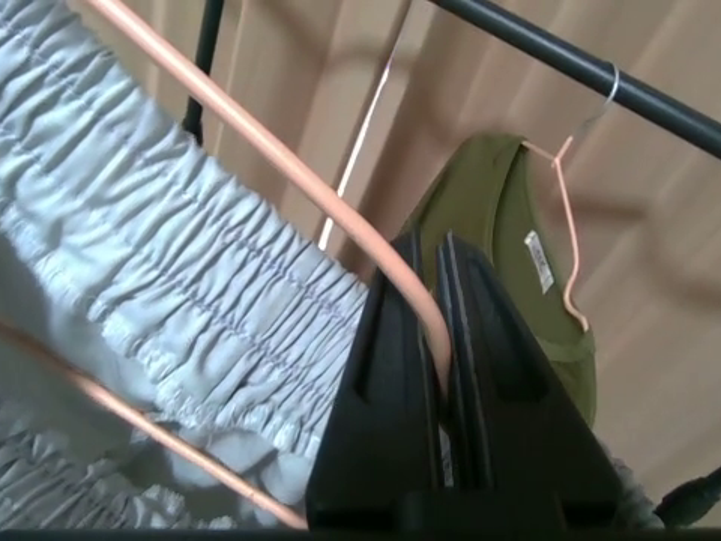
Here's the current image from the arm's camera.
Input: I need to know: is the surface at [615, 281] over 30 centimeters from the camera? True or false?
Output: True.
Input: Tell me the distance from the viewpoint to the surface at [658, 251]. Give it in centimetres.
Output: 57.8
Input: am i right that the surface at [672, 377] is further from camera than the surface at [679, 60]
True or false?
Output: True.
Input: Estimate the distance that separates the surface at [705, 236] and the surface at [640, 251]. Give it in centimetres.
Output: 7.2
